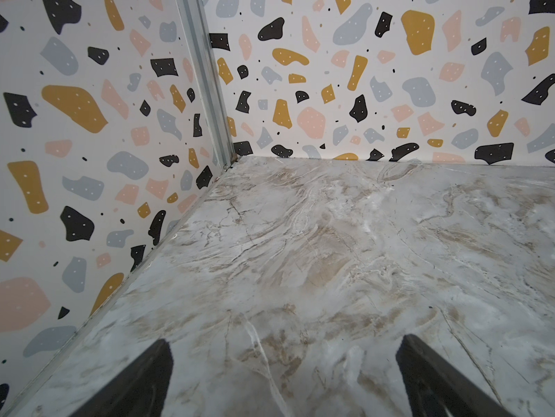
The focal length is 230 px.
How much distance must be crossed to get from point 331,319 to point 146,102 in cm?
36.5

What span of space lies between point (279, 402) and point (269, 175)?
12.58 inches

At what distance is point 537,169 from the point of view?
353 millimetres

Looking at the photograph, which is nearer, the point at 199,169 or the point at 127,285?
the point at 127,285

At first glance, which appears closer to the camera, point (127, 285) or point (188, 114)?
point (127, 285)

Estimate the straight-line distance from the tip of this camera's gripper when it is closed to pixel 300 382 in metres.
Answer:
0.108

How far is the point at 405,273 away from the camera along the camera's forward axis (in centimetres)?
23.5

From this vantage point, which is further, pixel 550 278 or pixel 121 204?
pixel 121 204

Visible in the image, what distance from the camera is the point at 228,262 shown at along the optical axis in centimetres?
27.4

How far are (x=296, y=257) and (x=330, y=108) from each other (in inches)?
11.76

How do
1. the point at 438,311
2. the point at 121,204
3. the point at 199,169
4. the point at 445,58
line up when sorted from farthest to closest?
1. the point at 199,169
2. the point at 445,58
3. the point at 121,204
4. the point at 438,311

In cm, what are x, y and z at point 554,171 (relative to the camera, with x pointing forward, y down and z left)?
(34.3, -5.4, -42.5)

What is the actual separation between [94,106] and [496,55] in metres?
0.554

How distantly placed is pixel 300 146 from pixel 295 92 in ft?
0.322

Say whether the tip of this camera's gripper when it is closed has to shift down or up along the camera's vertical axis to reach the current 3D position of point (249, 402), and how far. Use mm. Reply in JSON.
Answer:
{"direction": "down", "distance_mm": 79}

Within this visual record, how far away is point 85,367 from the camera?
7.93 inches

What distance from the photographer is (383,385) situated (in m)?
0.164

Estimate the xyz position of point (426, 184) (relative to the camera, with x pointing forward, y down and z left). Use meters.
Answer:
(0.351, -0.034, -0.230)

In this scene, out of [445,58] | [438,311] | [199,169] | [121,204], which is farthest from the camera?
[199,169]

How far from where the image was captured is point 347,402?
0.159 metres

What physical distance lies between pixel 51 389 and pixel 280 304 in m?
0.195

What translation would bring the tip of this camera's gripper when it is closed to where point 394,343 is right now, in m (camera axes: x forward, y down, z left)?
(0.092, 0.050, -0.093)

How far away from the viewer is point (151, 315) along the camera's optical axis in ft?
0.761

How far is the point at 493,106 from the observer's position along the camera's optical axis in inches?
14.73

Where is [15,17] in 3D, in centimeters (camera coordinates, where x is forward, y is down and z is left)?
(22.1, -15.9, 23.2)

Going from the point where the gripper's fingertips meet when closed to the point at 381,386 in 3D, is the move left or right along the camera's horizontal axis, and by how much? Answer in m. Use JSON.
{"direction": "right", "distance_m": 0.073}

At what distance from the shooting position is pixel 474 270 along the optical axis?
0.228 metres
